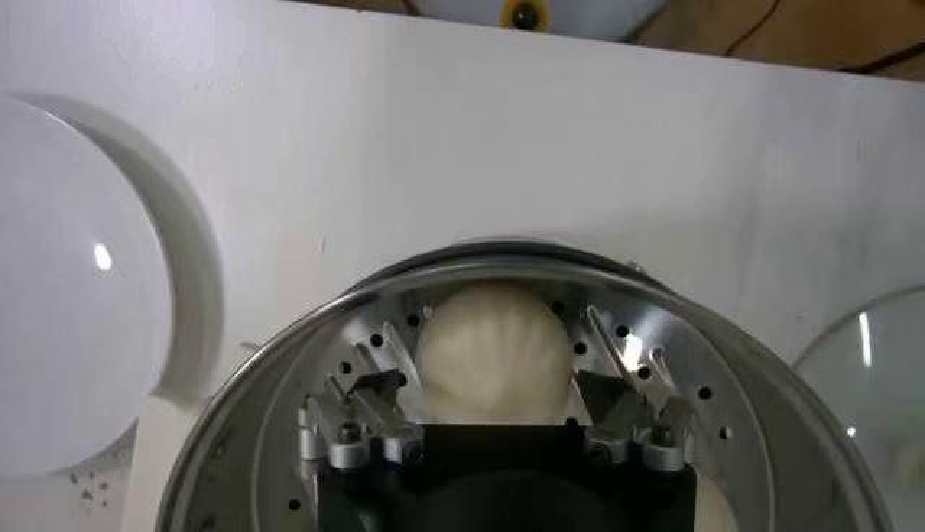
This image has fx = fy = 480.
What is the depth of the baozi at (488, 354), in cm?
21.9
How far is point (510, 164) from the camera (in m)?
0.387
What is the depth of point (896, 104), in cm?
37.0
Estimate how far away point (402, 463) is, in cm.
12.2
